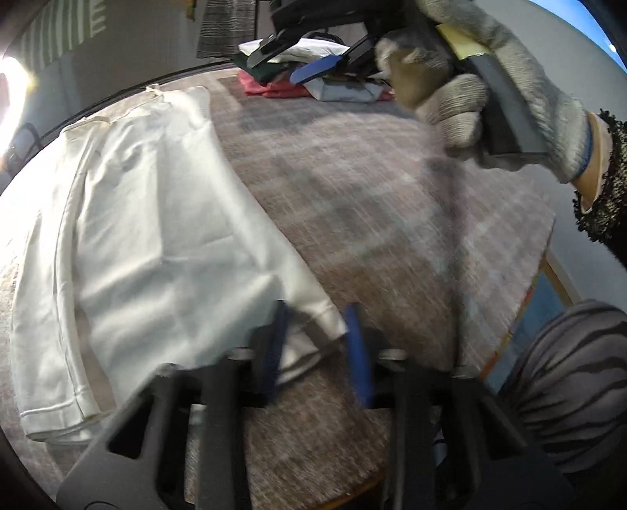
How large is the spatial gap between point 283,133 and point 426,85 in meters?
0.167

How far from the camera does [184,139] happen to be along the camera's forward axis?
211 mm

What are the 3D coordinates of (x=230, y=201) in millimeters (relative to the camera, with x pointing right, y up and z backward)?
(-58, 34, -162)

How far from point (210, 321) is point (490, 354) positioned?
0.587ft

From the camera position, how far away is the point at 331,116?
28.1cm

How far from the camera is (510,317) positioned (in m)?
0.140

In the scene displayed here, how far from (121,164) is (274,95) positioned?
231 mm

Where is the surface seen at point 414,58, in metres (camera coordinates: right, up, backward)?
(0.059, 0.112, -0.099)

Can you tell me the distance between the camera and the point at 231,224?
15.5 centimetres

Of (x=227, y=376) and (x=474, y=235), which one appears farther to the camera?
(x=474, y=235)

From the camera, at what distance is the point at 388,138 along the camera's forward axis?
0.872 ft

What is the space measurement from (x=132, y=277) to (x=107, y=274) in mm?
25

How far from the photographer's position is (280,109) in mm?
280

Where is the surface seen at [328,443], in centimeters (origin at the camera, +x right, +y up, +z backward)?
(0.8, -9.5, -9.1)

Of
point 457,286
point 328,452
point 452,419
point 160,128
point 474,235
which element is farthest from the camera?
point 160,128

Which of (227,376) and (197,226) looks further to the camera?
(197,226)

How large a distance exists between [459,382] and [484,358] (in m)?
0.091

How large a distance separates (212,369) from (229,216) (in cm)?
11.1

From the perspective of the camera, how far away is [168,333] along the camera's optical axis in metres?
0.109

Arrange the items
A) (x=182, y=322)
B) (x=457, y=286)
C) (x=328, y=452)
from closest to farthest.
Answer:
(x=328, y=452), (x=182, y=322), (x=457, y=286)

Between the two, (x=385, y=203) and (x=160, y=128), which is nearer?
(x=385, y=203)

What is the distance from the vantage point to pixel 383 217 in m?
0.181

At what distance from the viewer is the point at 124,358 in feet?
0.322
